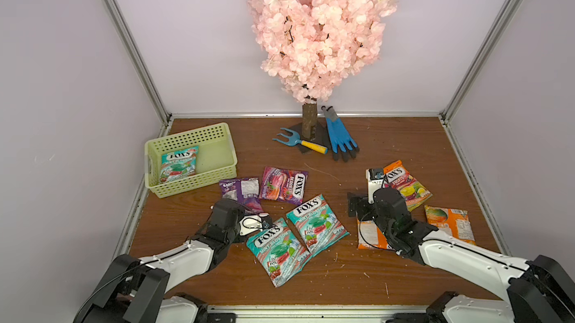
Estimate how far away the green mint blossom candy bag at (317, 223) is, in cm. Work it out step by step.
Real size ≈ 14.5 cm
Opposite edges: (305, 202), (329, 244)
Size in pixels = √((329 - 305)² + (244 - 202)²) = 48 px
Focal length ≈ 300 px
Depth = focal length × real size / size in pixels = 300 × 14.5 / 48 = 90.6 cm
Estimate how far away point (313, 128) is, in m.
1.104
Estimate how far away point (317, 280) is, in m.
0.828
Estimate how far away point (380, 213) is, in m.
0.677
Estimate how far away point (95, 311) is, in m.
0.434
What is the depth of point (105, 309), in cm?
43.9
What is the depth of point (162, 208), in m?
0.978
